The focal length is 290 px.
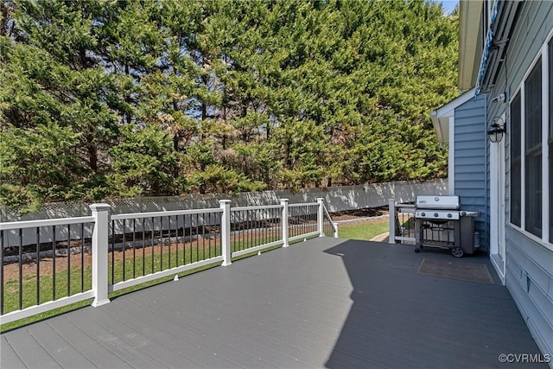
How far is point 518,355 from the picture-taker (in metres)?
1.94

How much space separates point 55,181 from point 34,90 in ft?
6.18

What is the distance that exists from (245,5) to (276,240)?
7709 mm

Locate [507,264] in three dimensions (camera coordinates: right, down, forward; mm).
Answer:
(2593, 892, 3213)

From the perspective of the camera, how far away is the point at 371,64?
12.3 metres

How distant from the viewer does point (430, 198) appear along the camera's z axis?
4922 millimetres

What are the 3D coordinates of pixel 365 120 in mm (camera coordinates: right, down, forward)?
(3750, -2707, 12125)

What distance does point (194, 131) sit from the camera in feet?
26.5

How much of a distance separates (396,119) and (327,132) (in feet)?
12.3

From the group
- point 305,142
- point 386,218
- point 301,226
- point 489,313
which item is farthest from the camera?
point 386,218

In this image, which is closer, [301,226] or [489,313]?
[489,313]

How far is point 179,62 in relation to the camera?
7910 millimetres

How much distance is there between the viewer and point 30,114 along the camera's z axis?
19.6 feet

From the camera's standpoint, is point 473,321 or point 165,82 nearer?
point 473,321

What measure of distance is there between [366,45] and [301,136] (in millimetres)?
5520

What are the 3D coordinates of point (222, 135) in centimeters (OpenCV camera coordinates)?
(-164, -149, 869)

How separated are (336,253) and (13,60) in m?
7.34

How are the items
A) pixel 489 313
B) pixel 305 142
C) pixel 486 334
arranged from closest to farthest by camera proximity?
pixel 486 334 < pixel 489 313 < pixel 305 142

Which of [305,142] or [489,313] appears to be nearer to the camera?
[489,313]

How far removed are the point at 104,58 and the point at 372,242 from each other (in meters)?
7.87

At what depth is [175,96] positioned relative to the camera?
7.71m

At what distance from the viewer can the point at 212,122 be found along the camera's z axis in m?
8.37

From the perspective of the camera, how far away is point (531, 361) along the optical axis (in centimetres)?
187
